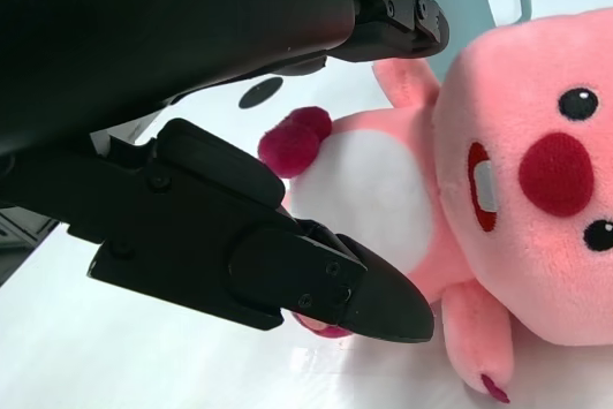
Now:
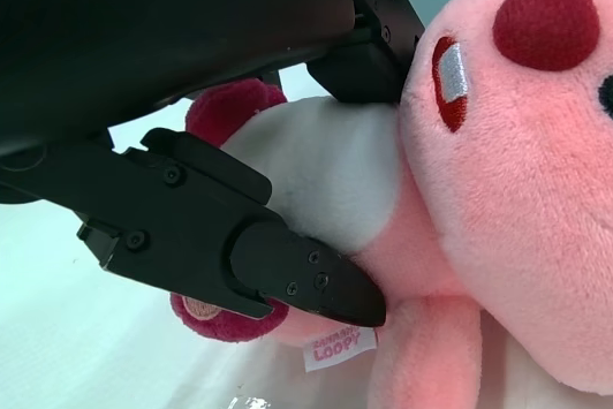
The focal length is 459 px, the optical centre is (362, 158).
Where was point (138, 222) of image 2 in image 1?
on the gripper
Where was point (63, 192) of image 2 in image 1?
on the gripper
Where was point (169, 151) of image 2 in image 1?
on the gripper
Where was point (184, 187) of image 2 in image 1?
on the gripper
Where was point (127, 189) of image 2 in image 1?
on the gripper
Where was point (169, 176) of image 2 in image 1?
on the gripper
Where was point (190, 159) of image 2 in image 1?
on the gripper
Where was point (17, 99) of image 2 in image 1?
on the gripper
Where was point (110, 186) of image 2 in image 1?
on the gripper
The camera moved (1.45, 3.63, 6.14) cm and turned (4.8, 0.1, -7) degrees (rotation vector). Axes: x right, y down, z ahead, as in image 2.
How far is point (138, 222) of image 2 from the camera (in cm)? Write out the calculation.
In image 1: it moves with the camera, so can't triangulate
Depth by eye ≈ 7.9 cm
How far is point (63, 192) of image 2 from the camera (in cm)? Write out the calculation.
In image 1: it moves with the camera, so can't triangulate
Depth by eye ≈ 7.1 cm
